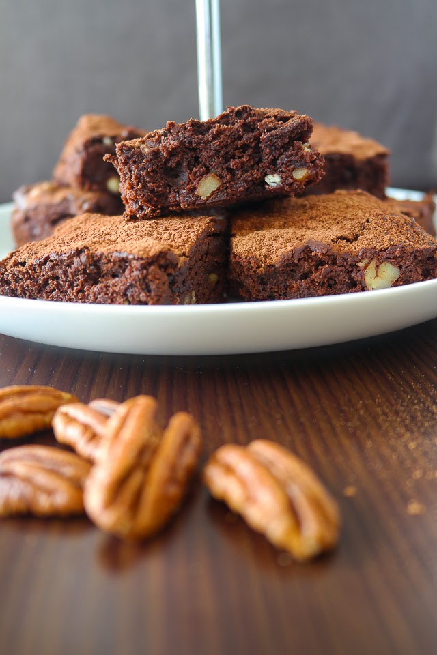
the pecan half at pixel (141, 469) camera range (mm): 190
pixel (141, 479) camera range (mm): 188
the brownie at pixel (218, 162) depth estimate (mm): 278
